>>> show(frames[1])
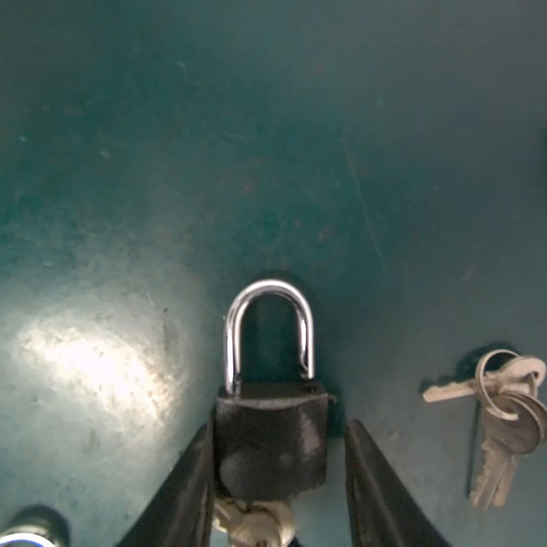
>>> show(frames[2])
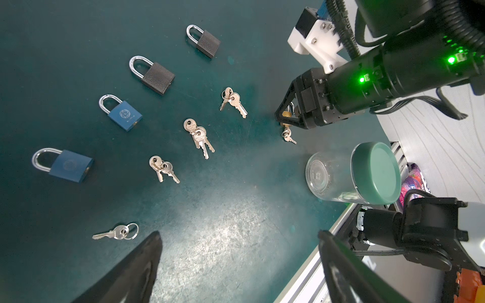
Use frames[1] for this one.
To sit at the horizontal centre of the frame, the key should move left.
